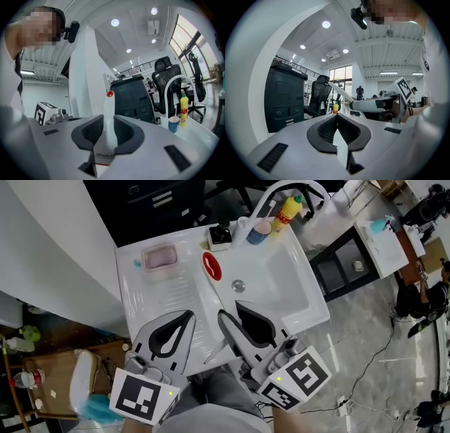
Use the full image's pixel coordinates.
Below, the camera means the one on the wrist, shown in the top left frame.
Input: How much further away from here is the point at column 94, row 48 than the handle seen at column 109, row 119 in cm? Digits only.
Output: 49.0
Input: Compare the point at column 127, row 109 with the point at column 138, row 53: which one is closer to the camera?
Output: point at column 127, row 109
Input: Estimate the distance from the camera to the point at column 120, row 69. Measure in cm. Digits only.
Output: 628.8
